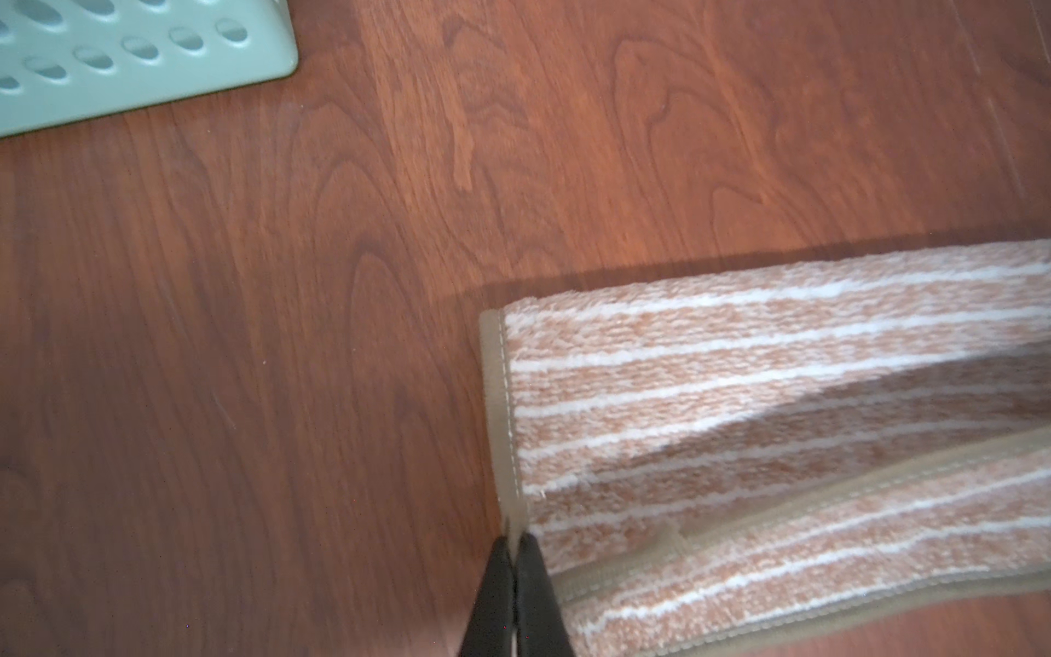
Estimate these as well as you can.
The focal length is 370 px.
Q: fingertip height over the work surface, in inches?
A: 1.4
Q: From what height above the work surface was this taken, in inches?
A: 5.4
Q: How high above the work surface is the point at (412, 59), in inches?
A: 0.0
